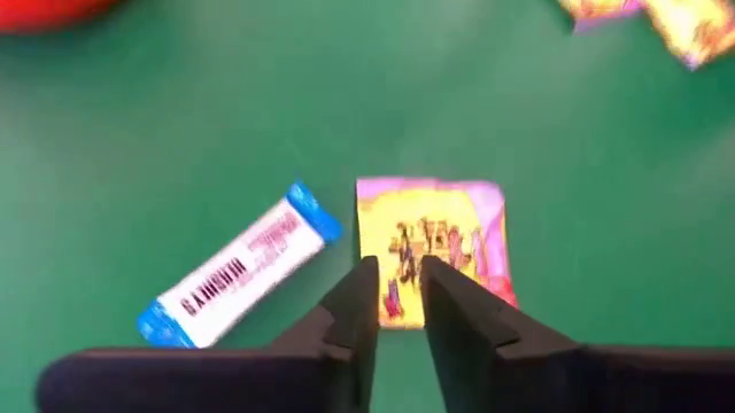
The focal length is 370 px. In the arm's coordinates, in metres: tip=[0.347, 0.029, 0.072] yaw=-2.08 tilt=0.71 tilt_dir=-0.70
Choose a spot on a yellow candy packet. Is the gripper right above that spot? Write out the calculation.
Yellow candy packet: at (693, 22)
Spot straight below the gripper: (364, 302)
Gap right in the picture ≈ 0.255 m
Gap up in the picture ≈ 0.214 m
Picture right, in the arm's axes = (cos(yaw), sin(yaw)) = (cos(-2.08), sin(-2.08)) = (-0.487, -0.873)
Picture up, in the arm's axes = (-sin(yaw), cos(yaw)) = (0.873, -0.487)
Move = gap right × picture right + gap up × picture up = 0.255 × (-0.487, -0.873) + 0.214 × (0.873, -0.487) = (0.063, -0.327) m
New position = tip + move = (0.347, 0.029) + (0.063, -0.327) = (0.410, -0.298) m
Length of the move = √(0.063² + (-0.327)²) = 0.333 m
Lined up (within 0.02 m)? 0.333 ≥ 0.02, so no
